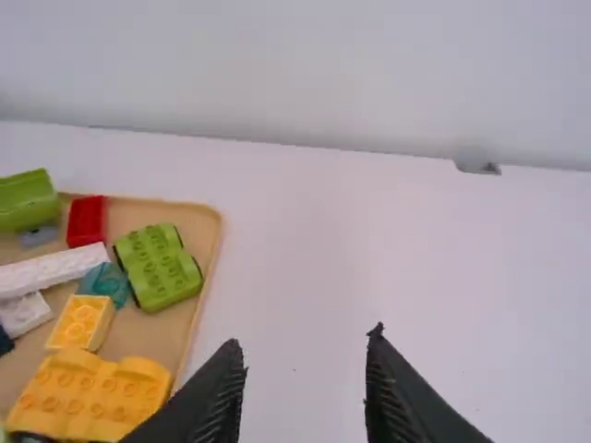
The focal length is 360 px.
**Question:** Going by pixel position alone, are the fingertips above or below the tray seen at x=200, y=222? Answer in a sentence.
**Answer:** The fingertips appear below the tray seen at x=200, y=222 in the image.

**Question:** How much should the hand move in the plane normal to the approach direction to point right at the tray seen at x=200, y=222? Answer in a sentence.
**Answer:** To line the gripper up with the tray seen at x=200, y=222 in its own frame, it should move 118 millimetres left and 106 millimetres down.

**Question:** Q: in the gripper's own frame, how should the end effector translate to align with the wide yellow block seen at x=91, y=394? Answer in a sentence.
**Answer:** The move is 149 millimetres left and 145 millimetres down.

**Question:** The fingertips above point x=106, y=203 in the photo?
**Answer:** No.

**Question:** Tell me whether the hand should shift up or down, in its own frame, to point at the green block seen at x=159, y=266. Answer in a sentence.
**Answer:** To aim directly at the green block seen at x=159, y=266, the end effector must shift, in its own frame, down.

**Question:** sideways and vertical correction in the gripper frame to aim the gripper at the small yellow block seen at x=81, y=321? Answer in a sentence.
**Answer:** The in-plane displacement from the gripper axis to the small yellow block seen at x=81, y=321 amounts to 182 millimetres left and 127 millimetres down.

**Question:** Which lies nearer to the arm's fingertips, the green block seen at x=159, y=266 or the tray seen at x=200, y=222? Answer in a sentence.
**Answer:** That would be the green block.

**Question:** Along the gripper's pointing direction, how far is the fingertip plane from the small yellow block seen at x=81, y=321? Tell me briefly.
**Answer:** The small yellow block seen at x=81, y=321: 157 millimetres.

